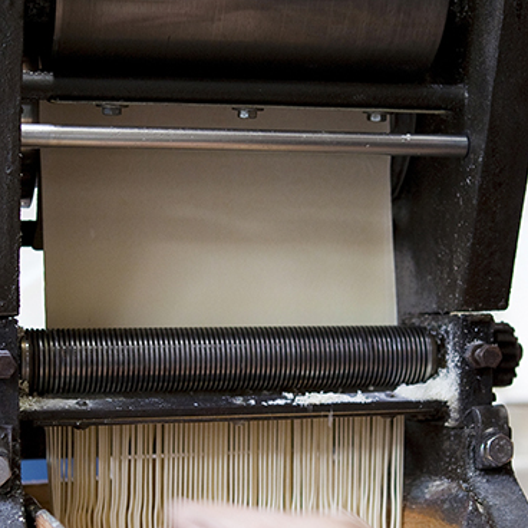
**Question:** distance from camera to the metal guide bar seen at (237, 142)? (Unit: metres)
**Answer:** 0.864

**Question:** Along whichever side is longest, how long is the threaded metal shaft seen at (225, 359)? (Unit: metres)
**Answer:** 0.239

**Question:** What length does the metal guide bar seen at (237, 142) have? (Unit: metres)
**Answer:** 0.261

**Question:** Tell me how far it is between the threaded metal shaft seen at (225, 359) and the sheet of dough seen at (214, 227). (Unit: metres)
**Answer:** 0.109

